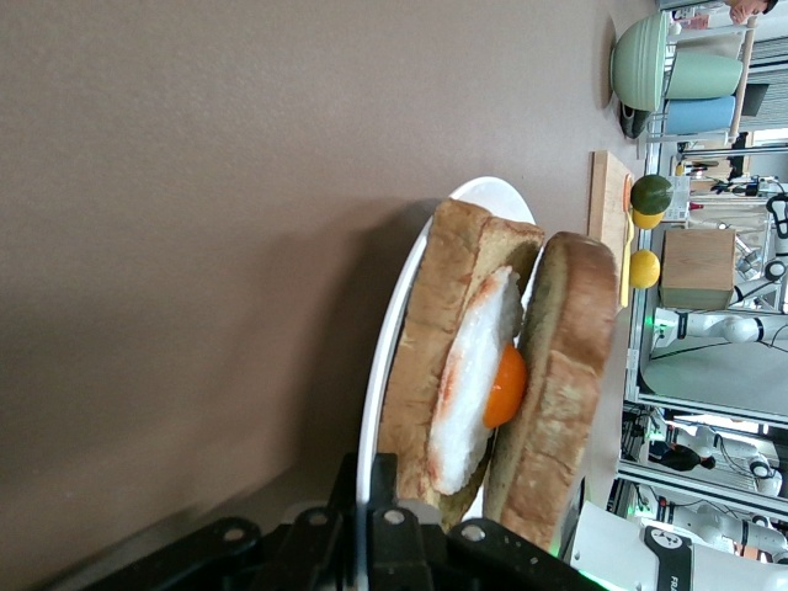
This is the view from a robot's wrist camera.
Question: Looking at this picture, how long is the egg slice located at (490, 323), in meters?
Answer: 0.086m.

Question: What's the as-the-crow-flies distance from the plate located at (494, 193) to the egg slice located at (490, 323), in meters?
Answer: 0.065m

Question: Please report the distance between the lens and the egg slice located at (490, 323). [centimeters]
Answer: That's 16.5cm.

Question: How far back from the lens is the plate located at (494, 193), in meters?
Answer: The depth is 0.202m.

